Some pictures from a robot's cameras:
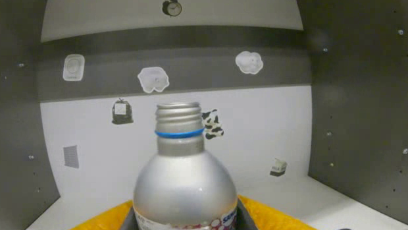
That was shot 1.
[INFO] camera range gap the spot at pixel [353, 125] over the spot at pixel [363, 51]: 0.042 metres
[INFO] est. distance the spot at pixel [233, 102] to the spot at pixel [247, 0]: 0.206 metres
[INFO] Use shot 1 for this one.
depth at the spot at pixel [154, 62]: 0.296 metres
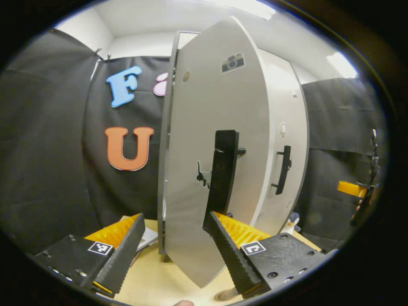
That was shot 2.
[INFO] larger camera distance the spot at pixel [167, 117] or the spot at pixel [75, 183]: The spot at pixel [75, 183]
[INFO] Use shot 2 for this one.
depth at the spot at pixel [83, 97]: 0.546 metres
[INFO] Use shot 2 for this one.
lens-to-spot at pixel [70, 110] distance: 0.464 metres
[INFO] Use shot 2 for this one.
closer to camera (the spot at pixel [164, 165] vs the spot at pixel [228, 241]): The spot at pixel [228, 241]
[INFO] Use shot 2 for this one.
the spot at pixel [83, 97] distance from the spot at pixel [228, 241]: 1.033 metres
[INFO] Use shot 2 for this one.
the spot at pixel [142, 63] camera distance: 0.729 metres
